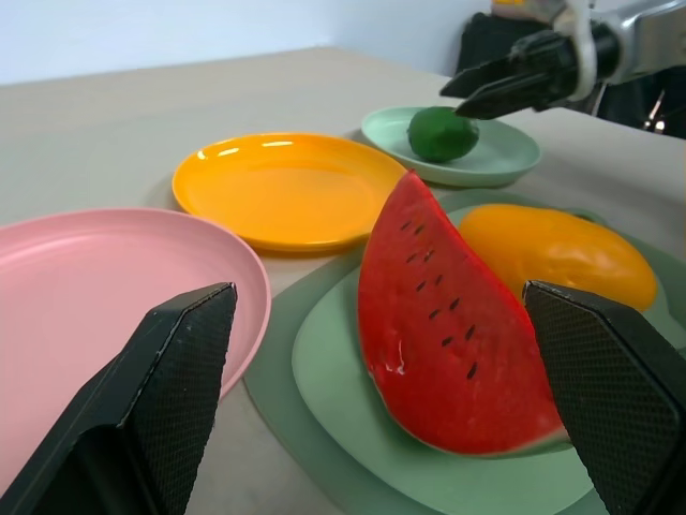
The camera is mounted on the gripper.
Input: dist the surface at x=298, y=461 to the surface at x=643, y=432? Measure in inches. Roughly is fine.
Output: around 6 inches
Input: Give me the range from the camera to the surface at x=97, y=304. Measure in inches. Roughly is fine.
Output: around 9 inches
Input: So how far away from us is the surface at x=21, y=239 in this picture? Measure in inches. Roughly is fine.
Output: around 10 inches
